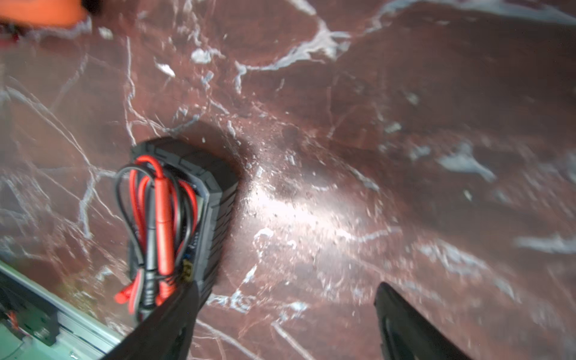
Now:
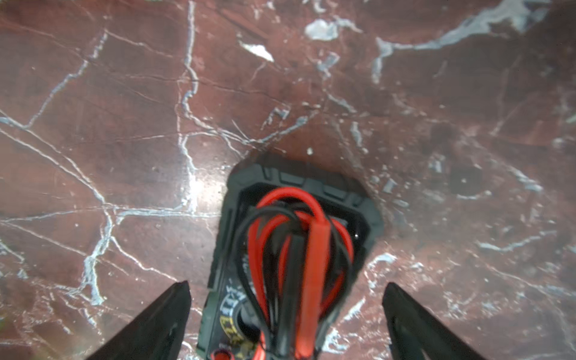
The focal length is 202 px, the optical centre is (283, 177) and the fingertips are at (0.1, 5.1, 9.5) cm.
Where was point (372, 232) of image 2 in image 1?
[212, 196]
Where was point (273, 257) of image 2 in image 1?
[145, 202]
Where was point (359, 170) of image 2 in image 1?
[237, 157]
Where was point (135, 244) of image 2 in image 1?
[106, 196]
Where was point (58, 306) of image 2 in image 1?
[66, 235]
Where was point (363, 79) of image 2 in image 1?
[230, 90]
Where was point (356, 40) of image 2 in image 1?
[223, 63]
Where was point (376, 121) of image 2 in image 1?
[243, 121]
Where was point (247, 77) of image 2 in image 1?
[161, 85]
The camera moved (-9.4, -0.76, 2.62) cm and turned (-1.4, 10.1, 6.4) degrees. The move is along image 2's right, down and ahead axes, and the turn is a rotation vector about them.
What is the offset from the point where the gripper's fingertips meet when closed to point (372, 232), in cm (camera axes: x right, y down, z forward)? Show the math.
In image 1: (212, 196)
Lens distortion: small
Corrected for the turn = (212, 196) rotated by (1.4, -10.1, -6.4) degrees = (172, 203)
Disparity in x = 172 - 372 = -200 px
Pixels from centre = 172 - 283 = -111 px
Depth = (focal length * move right - pixels from centre * move ahead) / disparity = (202 * (-9.4) - (-111) * 2.62) / (-200) = (-1898.8 - (-290.82)) / (-200) = -1607.98 / (-200) = 8.0 cm
Right of the camera ≈ 3.6 cm
Down from the camera ≈ 2.0 cm
Offset = (right, down, depth) - fingertips = (3.6, 2.0, 8.0) - (0.1, 5.1, 9.5) = (3.5, -3.1, -1.5) cm
Between the fingers? no
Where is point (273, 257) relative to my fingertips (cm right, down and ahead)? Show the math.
In image 1: (145, 202)
Lens distortion: small
Corrected for the turn = (145, 202) rotated by (1.4, -10.1, -6.4) degrees = (90, 220)
Disparity in x = 90 - 273 = -183 px
Pixels from centre = 90 - 283 = -193 px
Depth = (focal length * move right - pixels from centre * move ahead) / disparity = (202 * (-9.4) - (-193) * 2.62) / (-183) = (-1898.8 - (-505.66)) / (-183) = -1393.14 / (-183) = 7.6 cm
Right of the camera ≈ -0.4 cm
Down from the camera ≈ 2.8 cm
Offset = (right, down, depth) - fingertips = (-0.4, 2.8, 7.6) - (0.1, 5.1, 9.5) = (-0.5, -2.3, -1.9) cm
Between the fingers? no
